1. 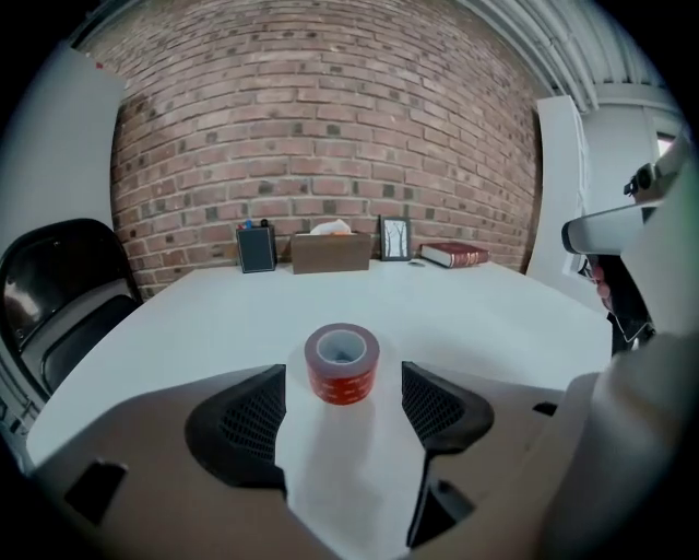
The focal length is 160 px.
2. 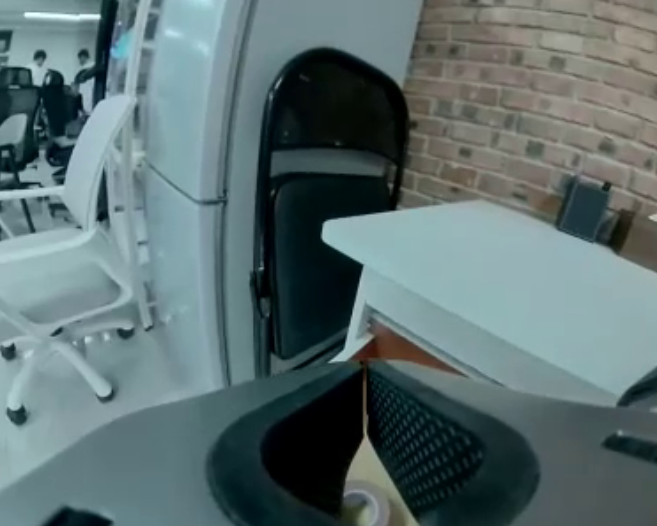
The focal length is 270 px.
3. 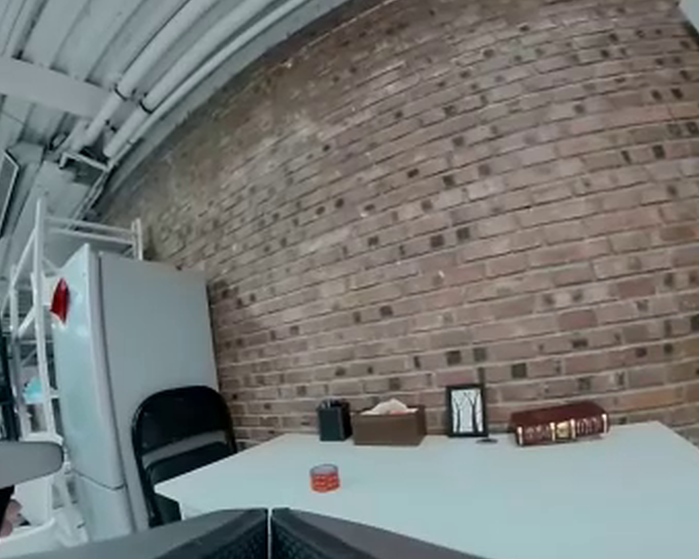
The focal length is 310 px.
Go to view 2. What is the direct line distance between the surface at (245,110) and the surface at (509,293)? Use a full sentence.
Between the surface at (245,110) and the surface at (509,293), the distance is 17.3 in.
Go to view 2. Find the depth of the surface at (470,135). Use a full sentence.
The surface at (470,135) sits 23.7 in from the camera.
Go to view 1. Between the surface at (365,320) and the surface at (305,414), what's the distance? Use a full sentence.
The surface at (365,320) and the surface at (305,414) are 5.7 in apart.
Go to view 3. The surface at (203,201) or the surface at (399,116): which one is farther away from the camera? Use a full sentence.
Of the surface at (203,201) and the surface at (399,116), the more remote from the camera is the surface at (203,201).
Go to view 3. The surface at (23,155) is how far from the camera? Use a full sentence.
Relative to the camera, the surface at (23,155) sits at a depth of 54.2 in.
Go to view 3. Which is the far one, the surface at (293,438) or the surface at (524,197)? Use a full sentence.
Seen from the camera, of the surface at (293,438) and the surface at (524,197) the further one is the surface at (293,438).
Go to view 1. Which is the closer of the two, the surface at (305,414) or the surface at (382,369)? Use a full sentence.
Of the surface at (305,414) and the surface at (382,369), the shallower in depth is the surface at (305,414).
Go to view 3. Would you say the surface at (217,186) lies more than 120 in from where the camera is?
No
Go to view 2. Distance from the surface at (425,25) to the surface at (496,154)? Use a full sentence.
The surface at (496,154) and the surface at (425,25) are 18.1 in apart.
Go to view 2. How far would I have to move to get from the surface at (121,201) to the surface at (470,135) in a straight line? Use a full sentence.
The Euclidean distance from the surface at (121,201) to the surface at (470,135) measures 45.2 in.
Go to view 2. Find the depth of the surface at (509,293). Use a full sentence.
The surface at (509,293) sits 7.6 in from the camera.
